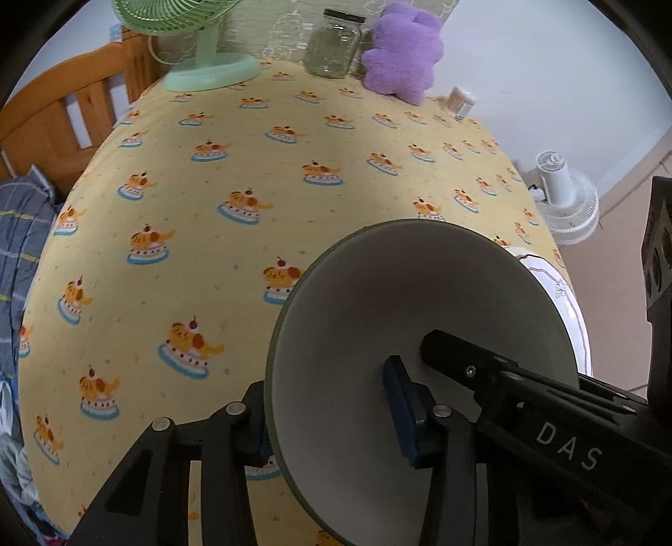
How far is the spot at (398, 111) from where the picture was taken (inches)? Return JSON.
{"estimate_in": 13.4}
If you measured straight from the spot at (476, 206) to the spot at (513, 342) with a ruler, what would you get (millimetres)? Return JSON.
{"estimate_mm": 242}
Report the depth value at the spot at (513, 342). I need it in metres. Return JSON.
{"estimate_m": 0.104}
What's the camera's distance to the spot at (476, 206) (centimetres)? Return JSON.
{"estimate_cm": 28.3}
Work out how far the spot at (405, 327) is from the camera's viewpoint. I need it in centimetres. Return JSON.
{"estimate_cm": 12.1}
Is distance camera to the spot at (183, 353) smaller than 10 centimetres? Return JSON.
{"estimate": false}
